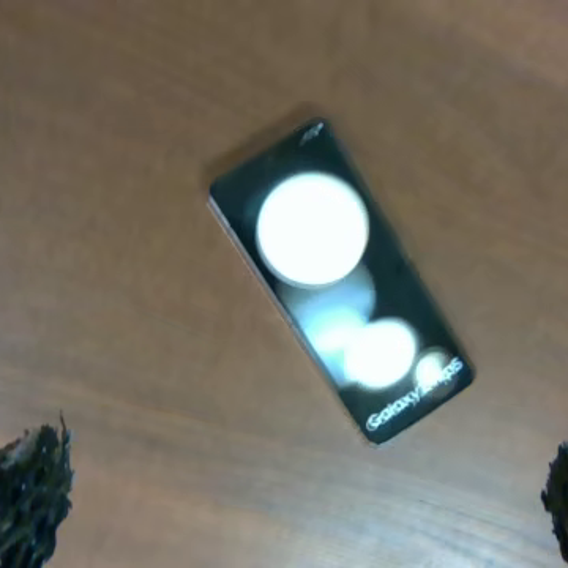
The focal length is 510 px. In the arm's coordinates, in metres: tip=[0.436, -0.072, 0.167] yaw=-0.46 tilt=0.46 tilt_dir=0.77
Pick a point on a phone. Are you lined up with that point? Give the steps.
Phone: at (292, 202)
Spot straight below the gripper: (261, 337)
Gap right in the image ~ 0.014 m
Gap up in the image ~ 0.071 m
Image right, in the arm's axes = (cos(yaw), sin(yaw)) = (cos(-0.46), sin(-0.46)) = (0.896, -0.444)
Image up, in the arm's axes = (-sin(yaw), cos(yaw)) = (0.444, 0.896)
Move = gap right * image right + gap up * image up = 0.014 * (0.896, -0.444) + 0.071 * (0.444, 0.896) = (0.044, 0.057) m
Goal = tip + move = (0.436, -0.072) + (0.044, 0.057) = (0.480, -0.015) m
Distance to move = sqrt(0.044**2 + 0.057**2) = 0.072 m
Lined up (within 0.02 m)? 0.072 >= 0.02, so no
